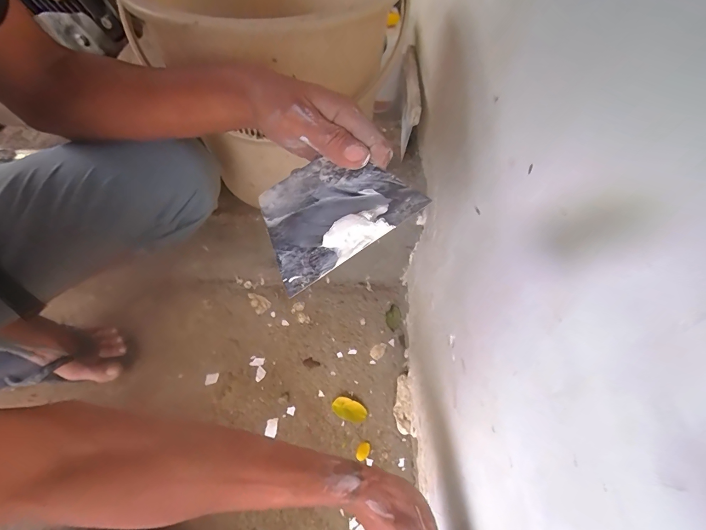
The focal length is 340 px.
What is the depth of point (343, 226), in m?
0.22
